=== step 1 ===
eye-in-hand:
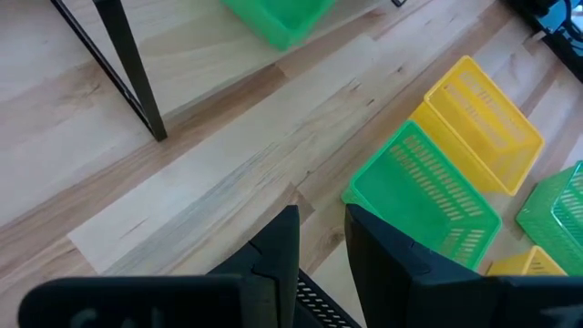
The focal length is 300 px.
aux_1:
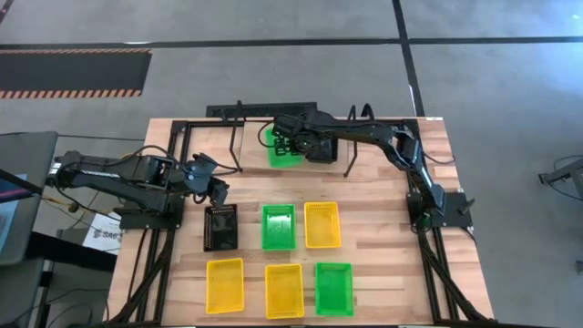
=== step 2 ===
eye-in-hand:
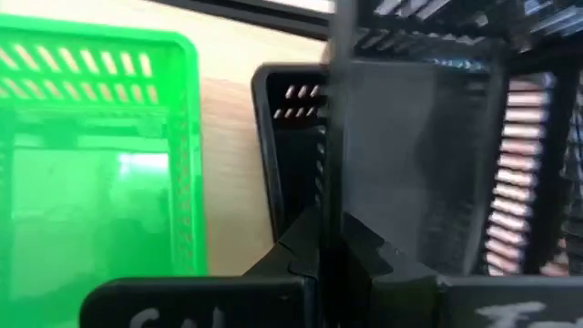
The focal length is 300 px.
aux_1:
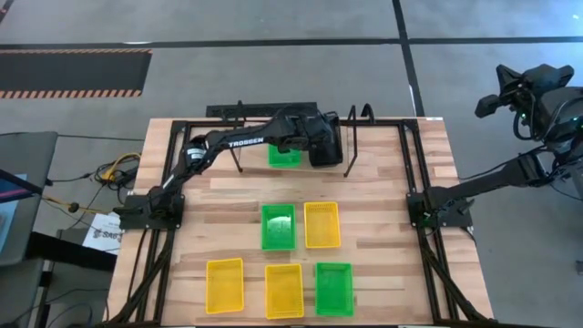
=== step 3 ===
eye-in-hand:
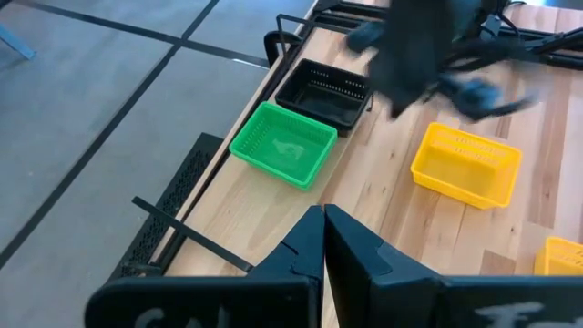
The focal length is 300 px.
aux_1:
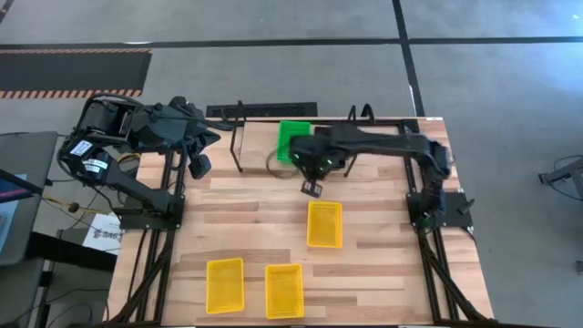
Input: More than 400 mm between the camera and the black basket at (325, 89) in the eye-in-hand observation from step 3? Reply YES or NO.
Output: YES
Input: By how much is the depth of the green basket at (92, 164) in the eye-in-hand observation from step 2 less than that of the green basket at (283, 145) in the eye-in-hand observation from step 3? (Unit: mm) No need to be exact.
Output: 417 mm
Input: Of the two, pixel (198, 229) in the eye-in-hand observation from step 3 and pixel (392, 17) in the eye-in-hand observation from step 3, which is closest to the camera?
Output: pixel (392, 17) in the eye-in-hand observation from step 3
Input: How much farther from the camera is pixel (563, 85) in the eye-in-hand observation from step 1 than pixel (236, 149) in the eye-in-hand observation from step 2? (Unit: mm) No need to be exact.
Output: 346 mm
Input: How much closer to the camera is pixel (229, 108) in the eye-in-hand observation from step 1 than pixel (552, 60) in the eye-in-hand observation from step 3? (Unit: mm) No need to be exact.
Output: 299 mm
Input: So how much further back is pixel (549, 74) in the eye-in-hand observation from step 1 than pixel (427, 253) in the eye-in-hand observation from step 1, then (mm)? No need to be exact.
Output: approx. 452 mm
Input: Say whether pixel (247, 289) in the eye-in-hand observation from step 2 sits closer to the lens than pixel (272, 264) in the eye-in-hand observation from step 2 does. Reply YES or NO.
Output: YES
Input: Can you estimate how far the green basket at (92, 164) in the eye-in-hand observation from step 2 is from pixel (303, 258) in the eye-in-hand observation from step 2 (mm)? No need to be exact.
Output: approx. 139 mm
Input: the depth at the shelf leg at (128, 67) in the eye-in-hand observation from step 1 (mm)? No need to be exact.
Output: approx. 174 mm
